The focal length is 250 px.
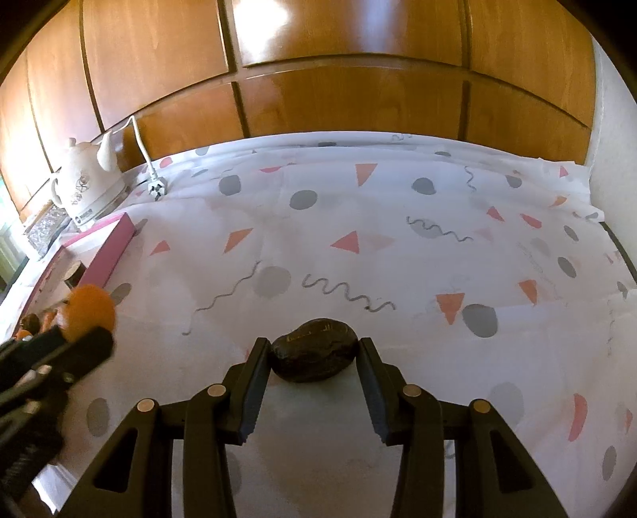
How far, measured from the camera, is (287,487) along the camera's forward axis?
86 millimetres

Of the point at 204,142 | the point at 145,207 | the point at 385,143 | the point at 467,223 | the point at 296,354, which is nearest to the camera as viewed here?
the point at 296,354

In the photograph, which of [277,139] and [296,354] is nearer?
[296,354]

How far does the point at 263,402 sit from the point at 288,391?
0.050 ft

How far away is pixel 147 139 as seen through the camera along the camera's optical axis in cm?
37.5

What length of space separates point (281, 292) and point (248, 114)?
356 millimetres

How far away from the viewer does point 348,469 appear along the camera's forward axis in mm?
91

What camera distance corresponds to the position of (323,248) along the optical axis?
20.0cm

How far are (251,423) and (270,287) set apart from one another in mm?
113

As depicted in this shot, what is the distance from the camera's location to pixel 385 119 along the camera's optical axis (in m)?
0.331

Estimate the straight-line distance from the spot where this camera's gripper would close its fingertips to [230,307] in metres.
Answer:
0.071

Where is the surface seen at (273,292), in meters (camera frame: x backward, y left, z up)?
(-0.174, 0.028, -0.011)

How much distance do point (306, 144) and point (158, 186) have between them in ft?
0.827

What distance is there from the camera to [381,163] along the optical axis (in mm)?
250

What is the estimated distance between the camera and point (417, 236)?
7.85 inches

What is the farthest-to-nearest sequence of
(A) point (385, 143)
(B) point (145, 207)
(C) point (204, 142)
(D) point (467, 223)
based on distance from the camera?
1. (C) point (204, 142)
2. (A) point (385, 143)
3. (B) point (145, 207)
4. (D) point (467, 223)

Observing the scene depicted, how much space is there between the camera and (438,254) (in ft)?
0.603

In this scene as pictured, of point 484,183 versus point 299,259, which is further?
point 484,183

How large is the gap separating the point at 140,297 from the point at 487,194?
0.391 meters

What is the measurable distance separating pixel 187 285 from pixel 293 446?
146mm

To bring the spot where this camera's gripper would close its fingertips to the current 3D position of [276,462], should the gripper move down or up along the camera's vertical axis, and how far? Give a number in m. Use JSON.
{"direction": "down", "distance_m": 0.056}

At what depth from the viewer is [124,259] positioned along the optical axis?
0.715 feet

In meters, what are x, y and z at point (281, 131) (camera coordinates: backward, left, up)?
(-0.371, 0.054, 0.254)

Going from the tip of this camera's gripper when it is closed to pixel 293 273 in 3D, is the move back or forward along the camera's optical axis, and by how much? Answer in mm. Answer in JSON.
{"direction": "forward", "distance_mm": 55}

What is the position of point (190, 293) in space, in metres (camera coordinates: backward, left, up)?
(-0.177, 0.097, -0.013)

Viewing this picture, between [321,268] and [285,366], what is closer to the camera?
[285,366]

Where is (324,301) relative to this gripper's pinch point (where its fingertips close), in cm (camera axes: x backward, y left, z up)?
(-3.5, -0.7, 2.1)
